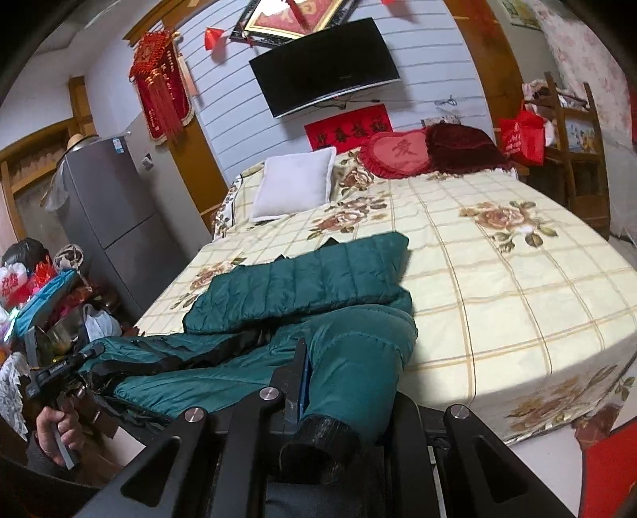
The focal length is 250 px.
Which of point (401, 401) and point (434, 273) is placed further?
point (434, 273)

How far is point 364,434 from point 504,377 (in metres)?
0.251

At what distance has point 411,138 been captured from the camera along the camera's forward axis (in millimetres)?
1092

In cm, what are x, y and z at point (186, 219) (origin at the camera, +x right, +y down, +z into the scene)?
(-107.5, -51.2, 171.5)

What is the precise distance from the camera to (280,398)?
7.8 centimetres

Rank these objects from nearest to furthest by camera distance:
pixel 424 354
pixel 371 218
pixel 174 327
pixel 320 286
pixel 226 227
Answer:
pixel 424 354, pixel 320 286, pixel 174 327, pixel 371 218, pixel 226 227

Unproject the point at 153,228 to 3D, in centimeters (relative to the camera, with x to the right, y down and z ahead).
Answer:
(-117.2, -38.3, 140.0)

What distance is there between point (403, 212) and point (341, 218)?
219mm

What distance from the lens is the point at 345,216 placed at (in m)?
0.808

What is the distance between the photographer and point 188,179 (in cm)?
150.1

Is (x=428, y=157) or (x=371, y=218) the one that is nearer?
(x=371, y=218)

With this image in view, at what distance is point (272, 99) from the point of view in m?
1.048

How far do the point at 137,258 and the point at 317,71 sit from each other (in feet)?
5.019

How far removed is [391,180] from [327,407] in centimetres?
126.5

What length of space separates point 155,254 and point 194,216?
0.450 metres

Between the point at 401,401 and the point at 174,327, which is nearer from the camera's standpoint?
the point at 401,401

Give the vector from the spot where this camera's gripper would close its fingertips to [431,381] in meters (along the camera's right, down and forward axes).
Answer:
(0.129, 0.078, 0.121)

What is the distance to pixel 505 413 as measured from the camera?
0.652 ft

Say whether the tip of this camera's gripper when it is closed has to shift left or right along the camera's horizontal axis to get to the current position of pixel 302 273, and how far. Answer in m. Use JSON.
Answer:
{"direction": "left", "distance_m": 0.032}

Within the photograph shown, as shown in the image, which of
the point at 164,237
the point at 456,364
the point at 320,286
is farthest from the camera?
the point at 164,237

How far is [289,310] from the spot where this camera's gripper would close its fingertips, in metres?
0.236

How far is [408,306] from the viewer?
33.7 cm

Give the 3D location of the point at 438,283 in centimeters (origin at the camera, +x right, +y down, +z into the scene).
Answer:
(19.7, 0.1, 37.6)

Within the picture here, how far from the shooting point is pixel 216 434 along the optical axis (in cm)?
6.3

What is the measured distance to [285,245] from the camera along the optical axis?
30.60 inches

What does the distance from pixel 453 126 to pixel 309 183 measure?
0.906 meters

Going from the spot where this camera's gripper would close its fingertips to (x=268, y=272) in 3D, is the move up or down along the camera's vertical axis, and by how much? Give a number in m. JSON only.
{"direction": "up", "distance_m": 0.058}
